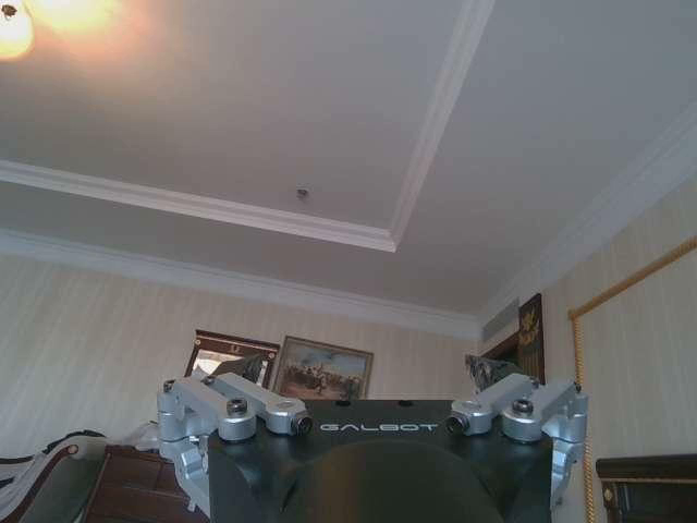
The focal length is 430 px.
Estimate the extra distance from the camera to the surface at x=50, y=230 compared with the surface at x=105, y=55. Answer in cm.
=> Around 174 centimetres, I think.
Taking depth into account, what's the distance between the surface at x=77, y=486 and the surface at x=621, y=114? Answer in cm.
=> Roughly 389 centimetres.
I'm trying to figure out if the surface at x=77, y=486 or the surface at x=679, y=459 is closer to the camera. Which?
=> I'd say the surface at x=679, y=459.
What's the depth of the surface at x=621, y=114 in this frame? Answer in cm.
=> Somewhere near 185 centimetres.
Tell me the distance from the viewpoint to the surface at x=328, y=16. Answer in cm.
=> About 179 centimetres from the camera.
Camera distance of the surface at x=183, y=232? Answer in cm.
=> The camera is 349 centimetres from the surface at x=183, y=232.
